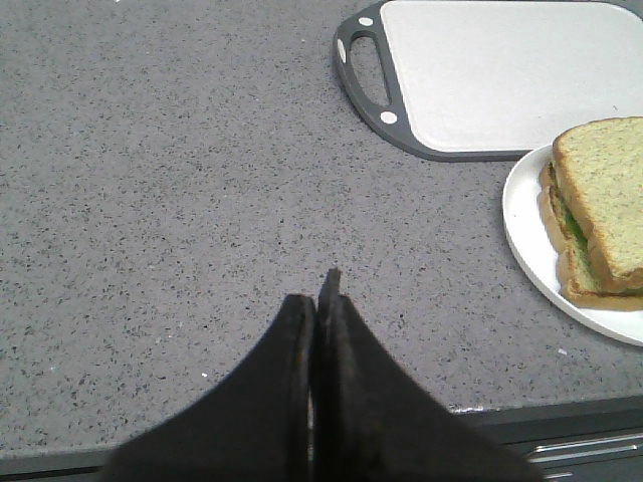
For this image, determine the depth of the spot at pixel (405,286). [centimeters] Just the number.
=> 35
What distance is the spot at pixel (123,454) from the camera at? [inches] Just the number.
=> 2
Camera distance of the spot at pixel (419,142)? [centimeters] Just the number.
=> 42
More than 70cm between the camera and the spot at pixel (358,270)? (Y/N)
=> N
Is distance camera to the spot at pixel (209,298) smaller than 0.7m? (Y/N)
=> Y
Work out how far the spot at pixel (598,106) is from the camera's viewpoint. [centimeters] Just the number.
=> 46
